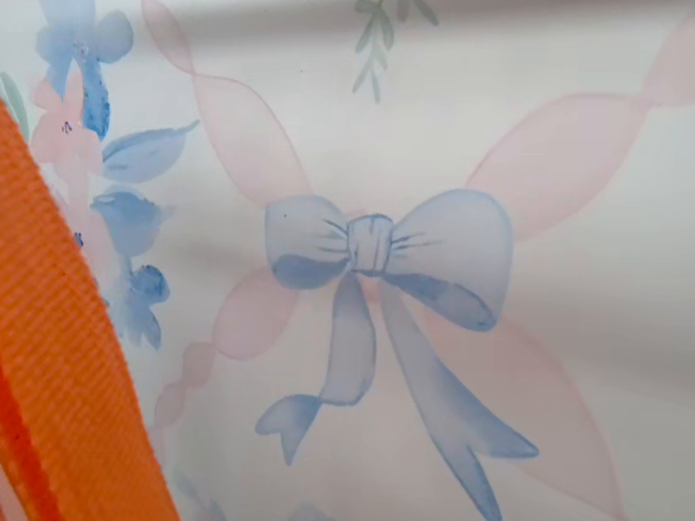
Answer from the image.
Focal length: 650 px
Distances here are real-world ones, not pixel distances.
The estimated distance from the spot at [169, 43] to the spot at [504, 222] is 0.227 metres.
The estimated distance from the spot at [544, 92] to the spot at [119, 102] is 0.279 metres.
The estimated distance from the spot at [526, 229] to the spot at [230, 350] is 0.202 metres.
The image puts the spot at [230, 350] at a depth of 0.407 metres.
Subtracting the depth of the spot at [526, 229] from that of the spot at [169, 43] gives 0.094 metres.
